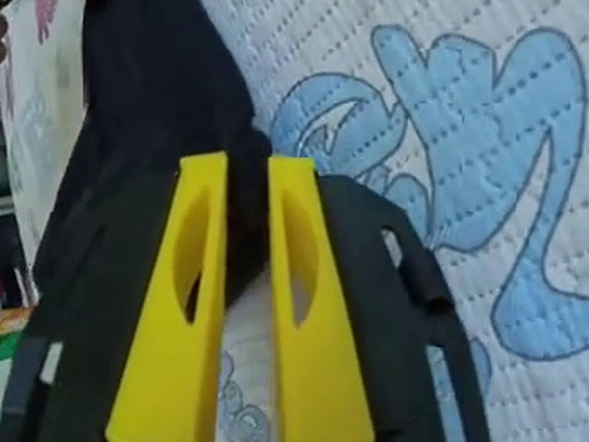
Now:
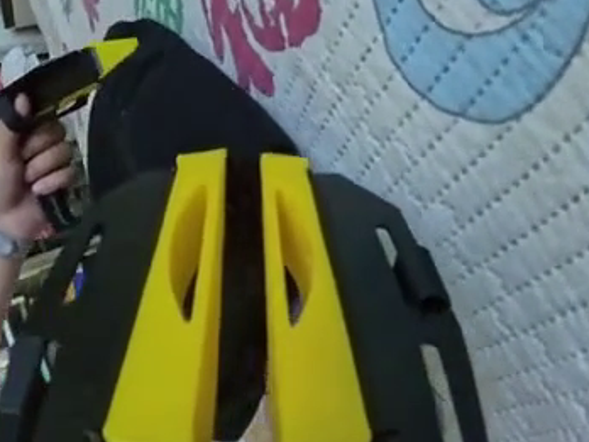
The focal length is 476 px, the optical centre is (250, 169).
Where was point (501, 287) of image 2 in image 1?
hidden
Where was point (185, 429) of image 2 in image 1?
on the gripper
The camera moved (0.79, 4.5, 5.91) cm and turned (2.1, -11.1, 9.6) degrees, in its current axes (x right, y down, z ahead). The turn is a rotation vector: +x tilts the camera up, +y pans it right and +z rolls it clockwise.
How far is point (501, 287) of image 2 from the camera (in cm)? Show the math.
Match in image 1: hidden, so can't triangulate
Depth by eye ≈ 10.3 cm
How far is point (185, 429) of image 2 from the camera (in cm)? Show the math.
Match in image 1: it moves with the camera, so can't triangulate
Depth by eye ≈ 6.1 cm
